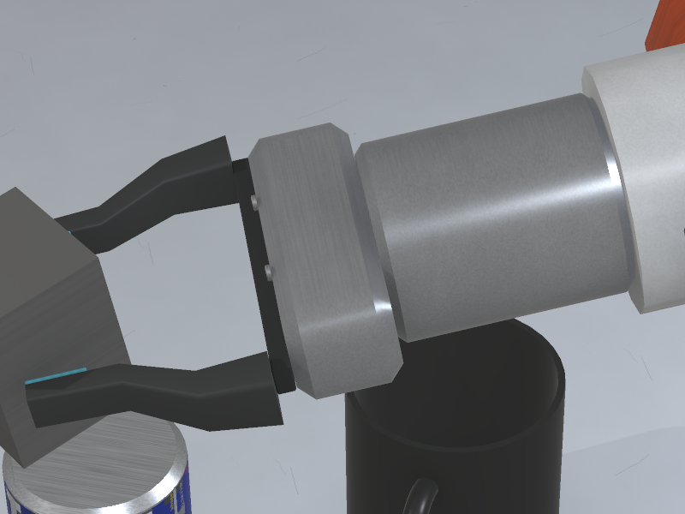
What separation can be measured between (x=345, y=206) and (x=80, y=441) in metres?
0.285

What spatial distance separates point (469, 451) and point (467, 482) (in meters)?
0.017

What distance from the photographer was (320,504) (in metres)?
1.202

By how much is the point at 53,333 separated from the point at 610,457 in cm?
46.7

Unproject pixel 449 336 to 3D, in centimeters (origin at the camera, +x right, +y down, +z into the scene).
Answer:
(4.6, 3.4, 114.8)

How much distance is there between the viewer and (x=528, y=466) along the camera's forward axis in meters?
1.090

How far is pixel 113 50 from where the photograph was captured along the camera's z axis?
58.49 inches

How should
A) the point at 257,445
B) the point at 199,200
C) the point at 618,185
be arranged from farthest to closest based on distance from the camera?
the point at 257,445 → the point at 199,200 → the point at 618,185

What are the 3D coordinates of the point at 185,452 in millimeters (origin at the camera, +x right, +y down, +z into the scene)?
(-63, 78, 1074)

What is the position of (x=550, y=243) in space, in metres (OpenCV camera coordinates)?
(0.063, -0.004, 0.807)

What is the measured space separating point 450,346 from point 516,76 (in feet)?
1.119

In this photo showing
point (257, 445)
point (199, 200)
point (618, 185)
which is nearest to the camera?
point (618, 185)

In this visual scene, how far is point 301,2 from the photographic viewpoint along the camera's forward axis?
152.0 centimetres

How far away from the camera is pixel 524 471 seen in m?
1.090

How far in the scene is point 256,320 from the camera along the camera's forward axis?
130.2 centimetres

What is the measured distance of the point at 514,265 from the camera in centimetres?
80.9

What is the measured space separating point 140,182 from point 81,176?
533 millimetres

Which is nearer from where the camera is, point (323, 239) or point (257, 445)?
point (323, 239)

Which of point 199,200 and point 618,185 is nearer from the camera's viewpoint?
point 618,185

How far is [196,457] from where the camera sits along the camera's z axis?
1.228 meters

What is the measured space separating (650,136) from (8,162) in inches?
26.05

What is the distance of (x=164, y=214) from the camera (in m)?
0.873

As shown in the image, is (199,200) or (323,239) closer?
(323,239)
